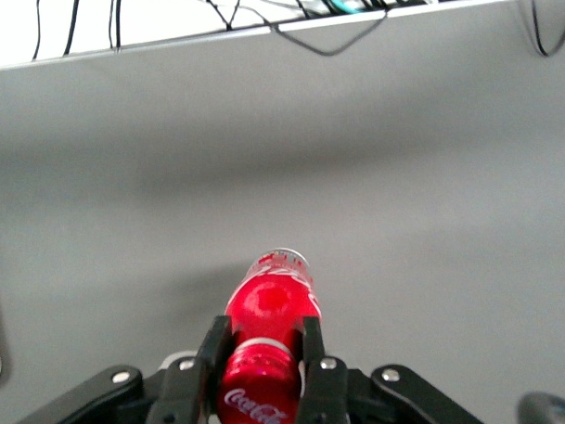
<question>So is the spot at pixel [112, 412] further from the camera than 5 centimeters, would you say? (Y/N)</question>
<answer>Y</answer>
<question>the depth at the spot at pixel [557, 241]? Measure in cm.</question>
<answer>Maybe 51.0 centimeters.</answer>
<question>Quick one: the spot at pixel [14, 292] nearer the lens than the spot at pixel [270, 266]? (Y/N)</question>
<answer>N</answer>
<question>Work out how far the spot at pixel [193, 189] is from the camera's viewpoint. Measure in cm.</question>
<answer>It's 48.7 centimeters away.</answer>
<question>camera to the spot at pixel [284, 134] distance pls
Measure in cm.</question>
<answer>The spot at pixel [284, 134] sits about 48.8 centimeters away.</answer>
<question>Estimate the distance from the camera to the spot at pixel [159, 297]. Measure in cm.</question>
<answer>That's 49.1 centimeters.</answer>
